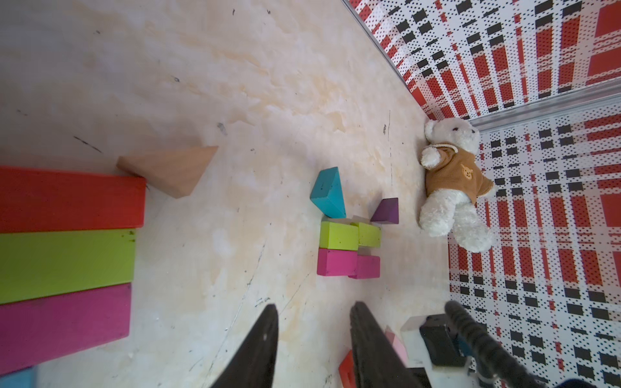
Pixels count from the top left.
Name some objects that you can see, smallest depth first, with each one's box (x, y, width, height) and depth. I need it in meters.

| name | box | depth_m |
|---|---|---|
| wooden triangular block | [117, 146, 101, 52] | 0.138 |
| blue block | [310, 167, 36, 51] | 0.242 |
| pink block | [317, 248, 41, 28] | 0.252 |
| lime green block | [320, 221, 38, 30] | 0.260 |
| red block | [339, 350, 17, 38] | 0.263 |
| pink block | [349, 255, 31, 24] | 0.304 |
| lime green block | [351, 222, 30, 25] | 0.315 |
| purple block | [371, 198, 28, 26] | 0.345 |
| white teddy bear | [419, 118, 77, 135] | 0.488 |

